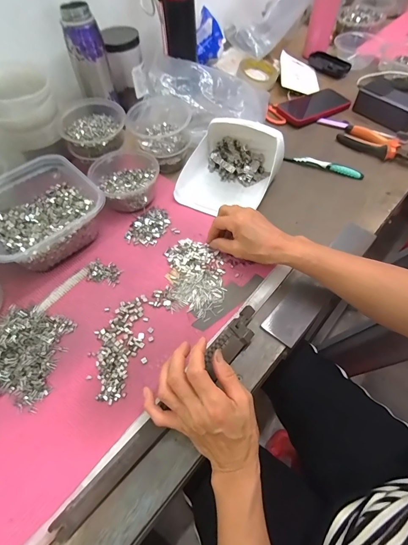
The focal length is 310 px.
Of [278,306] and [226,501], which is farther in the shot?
[278,306]

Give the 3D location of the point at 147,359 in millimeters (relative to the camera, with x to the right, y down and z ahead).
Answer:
(-72, 110, 392)

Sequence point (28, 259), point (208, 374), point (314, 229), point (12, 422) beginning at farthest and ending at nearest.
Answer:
point (314, 229) > point (28, 259) > point (12, 422) > point (208, 374)

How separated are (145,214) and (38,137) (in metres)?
0.237

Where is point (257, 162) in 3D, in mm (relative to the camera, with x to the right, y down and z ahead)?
(101, -205, 575)

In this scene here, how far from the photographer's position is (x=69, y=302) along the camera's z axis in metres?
0.440

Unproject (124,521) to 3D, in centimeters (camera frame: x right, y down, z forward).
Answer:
(-8.1, 25.3, 31.4)

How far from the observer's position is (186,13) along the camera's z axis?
61.2 centimetres

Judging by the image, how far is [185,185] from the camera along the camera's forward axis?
55.7 centimetres

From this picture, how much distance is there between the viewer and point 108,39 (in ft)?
1.997

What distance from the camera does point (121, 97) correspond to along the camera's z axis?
0.713m

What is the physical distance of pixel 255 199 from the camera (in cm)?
54.6

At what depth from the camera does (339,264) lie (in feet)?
1.281

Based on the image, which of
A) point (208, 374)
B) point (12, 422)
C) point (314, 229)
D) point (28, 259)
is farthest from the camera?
point (314, 229)

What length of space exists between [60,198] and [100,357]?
0.286 metres

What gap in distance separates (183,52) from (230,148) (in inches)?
10.66

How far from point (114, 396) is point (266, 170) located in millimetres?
459

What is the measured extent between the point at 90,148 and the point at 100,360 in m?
0.360

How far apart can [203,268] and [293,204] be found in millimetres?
224

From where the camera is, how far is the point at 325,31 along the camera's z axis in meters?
0.824

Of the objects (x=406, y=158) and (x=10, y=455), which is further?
(x=406, y=158)

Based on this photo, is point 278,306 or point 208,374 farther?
point 278,306

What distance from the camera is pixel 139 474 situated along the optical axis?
1.102ft
